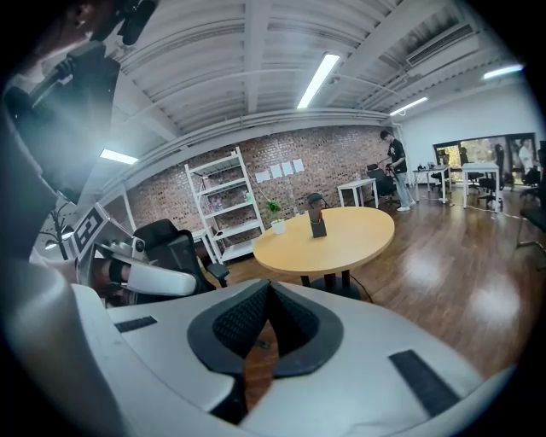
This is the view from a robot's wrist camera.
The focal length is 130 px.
Which is further off, the point at (362, 193) or the green plant at (277, 224)?
Answer: point at (362, 193)
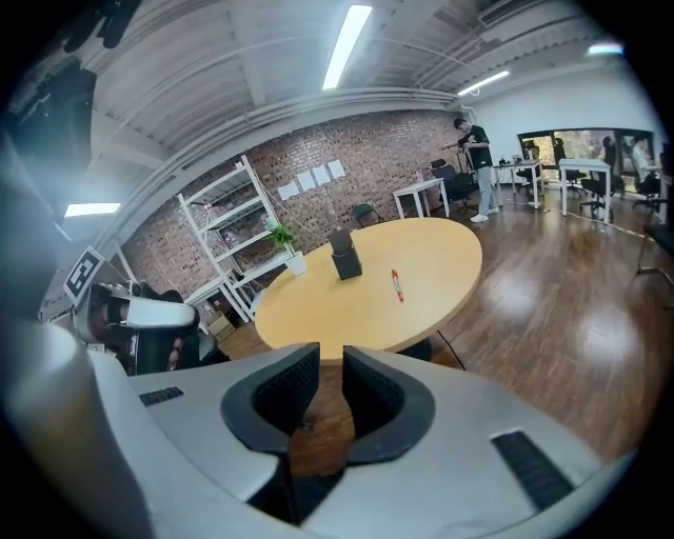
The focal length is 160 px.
Which is further off, the marker at (396, 284) or the point at (412, 307)?
Answer: marker at (396, 284)
